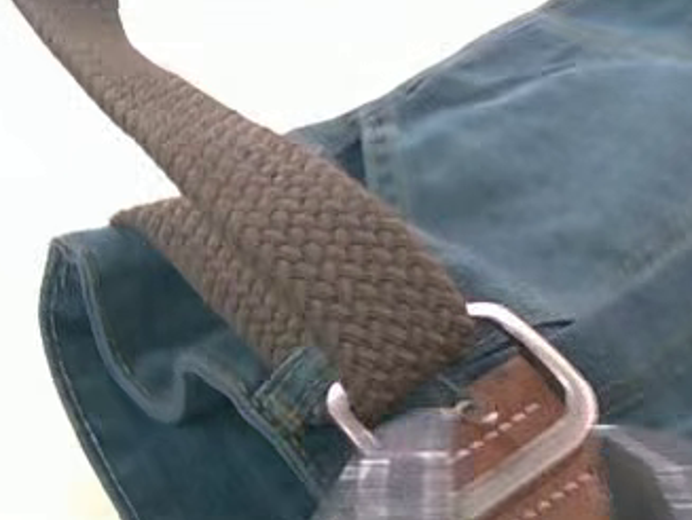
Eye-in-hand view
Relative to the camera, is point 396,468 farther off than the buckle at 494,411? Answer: No
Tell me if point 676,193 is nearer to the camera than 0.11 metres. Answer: No
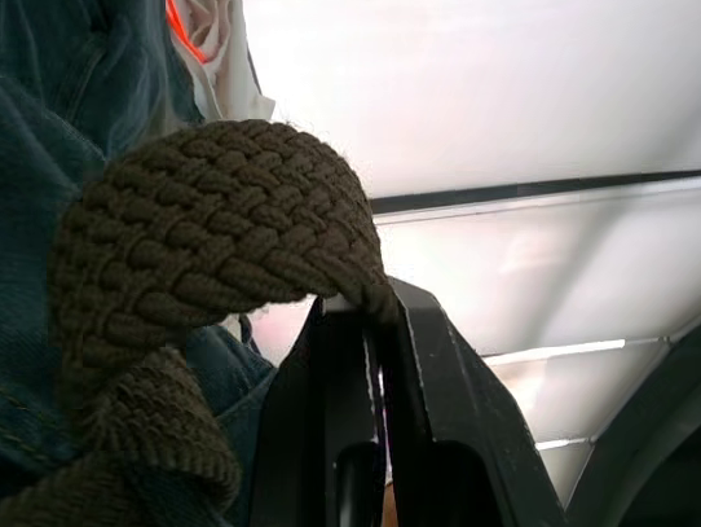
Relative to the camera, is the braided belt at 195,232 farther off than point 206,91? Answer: No
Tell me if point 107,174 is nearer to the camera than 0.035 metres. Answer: No
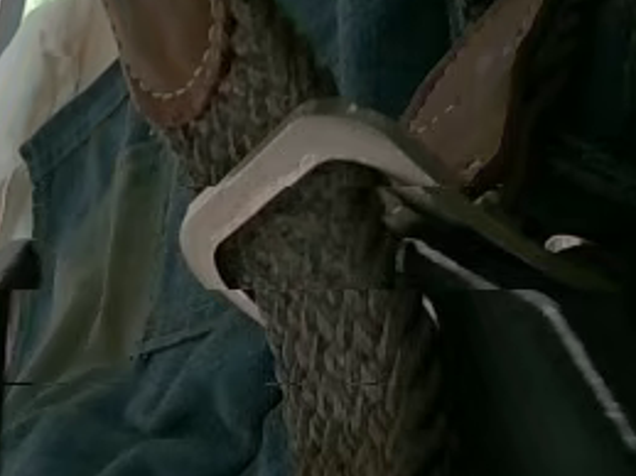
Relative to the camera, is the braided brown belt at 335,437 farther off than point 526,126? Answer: No
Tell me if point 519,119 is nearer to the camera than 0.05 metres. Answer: No
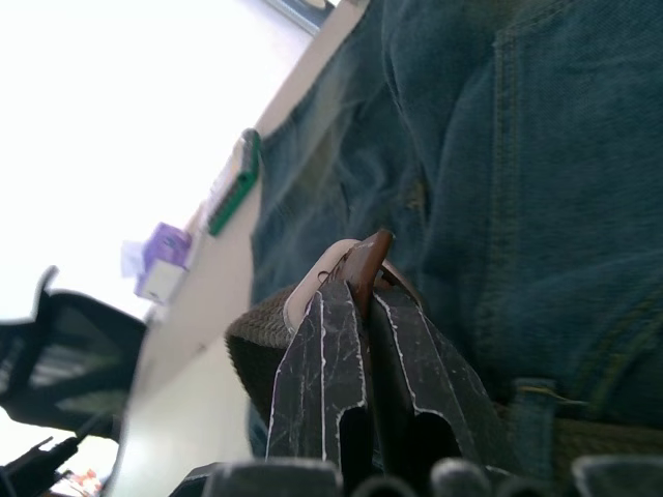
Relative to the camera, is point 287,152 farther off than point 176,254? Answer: No
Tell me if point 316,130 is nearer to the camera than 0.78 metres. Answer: Yes
